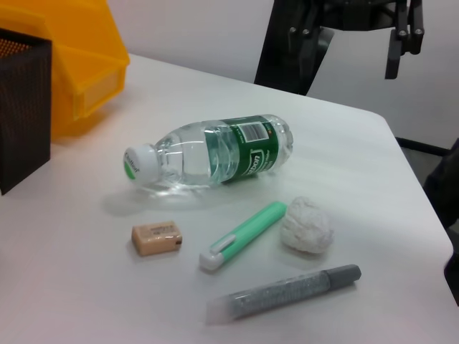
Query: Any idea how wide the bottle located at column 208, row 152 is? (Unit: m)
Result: Close to 0.058 m.
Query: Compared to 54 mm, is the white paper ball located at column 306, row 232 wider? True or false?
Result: False.
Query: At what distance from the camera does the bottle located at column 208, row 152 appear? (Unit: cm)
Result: 38.4 cm or so.
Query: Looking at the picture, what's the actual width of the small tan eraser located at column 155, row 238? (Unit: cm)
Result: I'd put it at 2.2 cm.
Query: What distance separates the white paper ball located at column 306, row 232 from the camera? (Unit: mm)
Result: About 349 mm from the camera.
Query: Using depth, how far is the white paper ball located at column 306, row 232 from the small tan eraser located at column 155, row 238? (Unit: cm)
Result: About 12.0 cm, straight-line.
